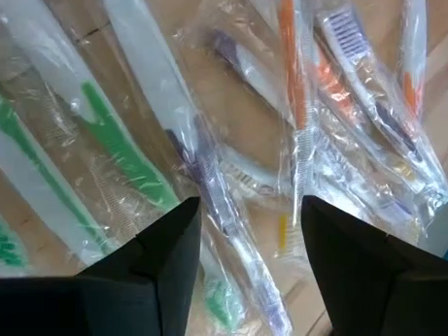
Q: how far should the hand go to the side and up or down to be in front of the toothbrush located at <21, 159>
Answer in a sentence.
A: Move 7.2 cm to the left and 2.3 cm up to align with the toothbrush located at <21, 159>.
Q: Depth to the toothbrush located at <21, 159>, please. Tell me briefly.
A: The toothbrush located at <21, 159> sits about 9.4 cm away.
